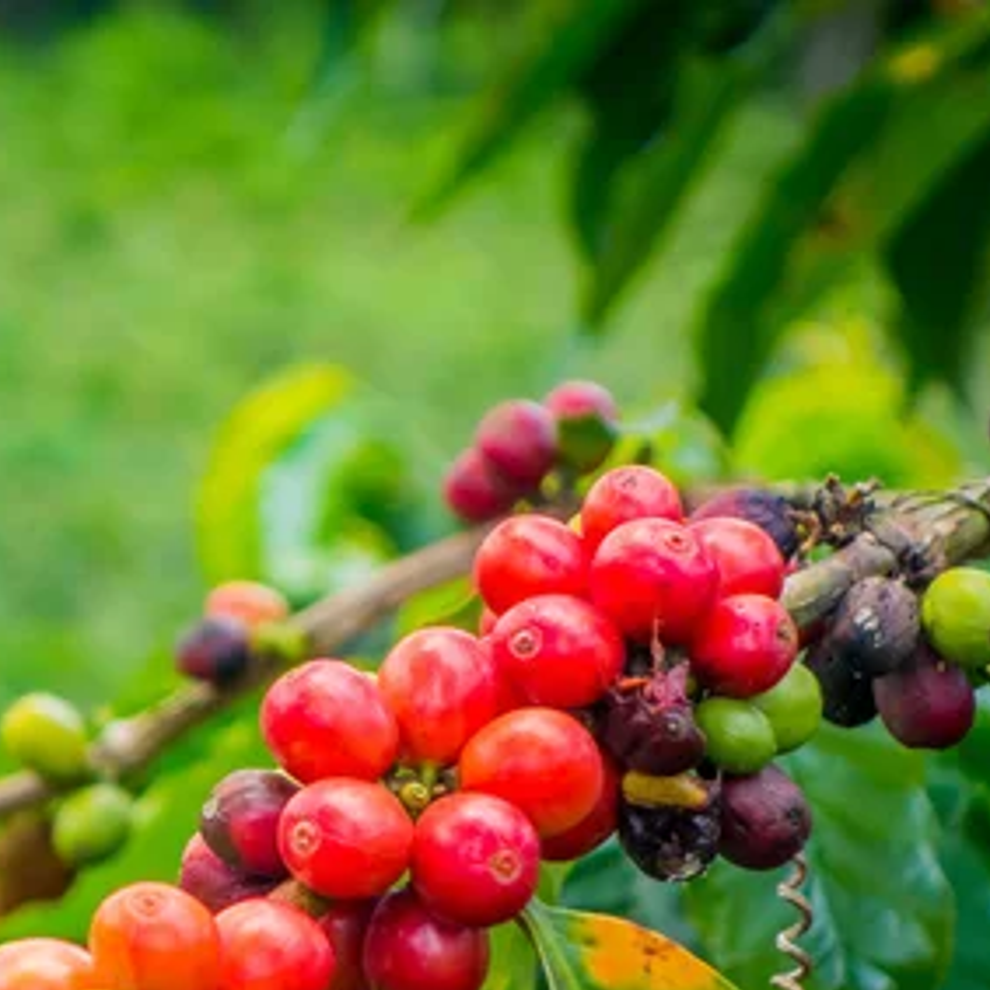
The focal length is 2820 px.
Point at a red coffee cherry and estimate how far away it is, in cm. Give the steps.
Position in the image: (330, 722)
Edge pixels: (267, 697), (397, 750)
Span in the image = sqrt((397 - 267)**2 + (750 - 697)**2) = 140 px
Actual span ~ 1.5 cm
Depth = focal length * actual span / span in the image = 2820 * 1.5 / 140 = 30.2 cm
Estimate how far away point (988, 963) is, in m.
0.41
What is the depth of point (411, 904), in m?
0.30
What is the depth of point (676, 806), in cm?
30.0
